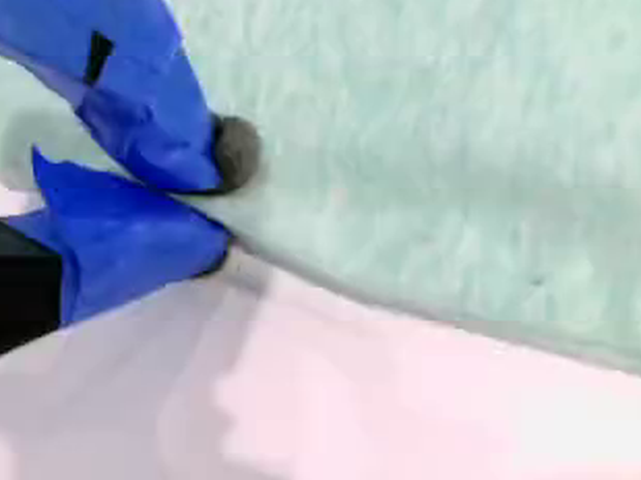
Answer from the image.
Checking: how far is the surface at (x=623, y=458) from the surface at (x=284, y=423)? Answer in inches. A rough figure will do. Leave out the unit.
2
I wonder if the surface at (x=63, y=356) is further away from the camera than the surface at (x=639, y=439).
yes
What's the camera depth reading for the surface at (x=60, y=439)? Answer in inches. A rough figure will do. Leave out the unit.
6
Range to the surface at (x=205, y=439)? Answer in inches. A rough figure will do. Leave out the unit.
5
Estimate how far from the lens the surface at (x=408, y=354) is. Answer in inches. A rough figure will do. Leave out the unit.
5
